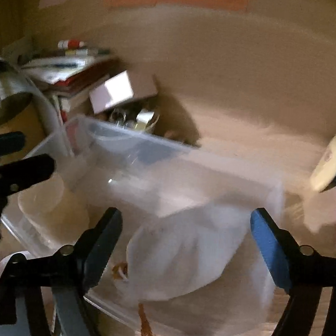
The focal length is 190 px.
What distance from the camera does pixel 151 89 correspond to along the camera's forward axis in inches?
10.06

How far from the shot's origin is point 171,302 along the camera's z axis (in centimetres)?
14.4

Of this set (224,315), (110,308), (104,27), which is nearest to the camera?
(110,308)

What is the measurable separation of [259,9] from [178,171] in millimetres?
217

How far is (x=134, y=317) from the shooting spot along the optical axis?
88mm

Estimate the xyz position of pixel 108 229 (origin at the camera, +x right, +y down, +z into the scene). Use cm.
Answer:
(-3.2, 3.2, 9.4)

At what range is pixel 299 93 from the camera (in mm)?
195

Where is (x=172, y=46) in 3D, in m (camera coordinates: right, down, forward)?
(0.003, -0.160, 0.221)

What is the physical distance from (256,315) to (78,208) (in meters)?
0.201

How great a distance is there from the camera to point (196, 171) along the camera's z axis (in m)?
0.200

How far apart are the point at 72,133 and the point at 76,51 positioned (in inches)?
4.84

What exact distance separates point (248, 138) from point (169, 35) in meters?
0.187

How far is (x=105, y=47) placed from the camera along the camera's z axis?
0.248 m

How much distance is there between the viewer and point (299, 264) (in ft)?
0.189

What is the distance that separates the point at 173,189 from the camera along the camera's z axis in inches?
9.30

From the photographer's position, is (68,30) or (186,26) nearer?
(186,26)

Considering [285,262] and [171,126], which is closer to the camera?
[285,262]
